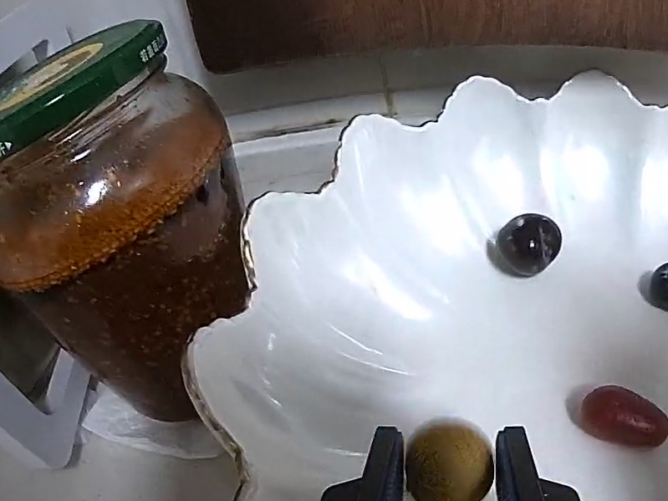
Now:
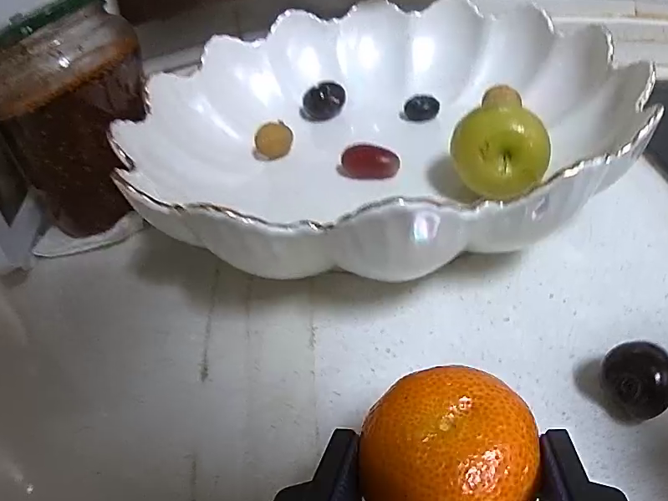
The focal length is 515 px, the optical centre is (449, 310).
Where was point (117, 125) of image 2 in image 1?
[199, 348]
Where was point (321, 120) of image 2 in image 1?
[525, 277]
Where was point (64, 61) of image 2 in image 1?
[87, 197]
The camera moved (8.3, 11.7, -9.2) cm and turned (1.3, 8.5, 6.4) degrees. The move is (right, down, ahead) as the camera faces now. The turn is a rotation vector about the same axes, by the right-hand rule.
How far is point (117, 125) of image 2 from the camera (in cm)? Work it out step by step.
Match in image 1: (199, 348)
Lens distortion: too large to triangulate
Estimated depth ≈ 21.2 cm
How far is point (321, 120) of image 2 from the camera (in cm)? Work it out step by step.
Match in image 1: (525, 277)
Lens distortion: too large to triangulate
Estimated depth ≈ 32.4 cm
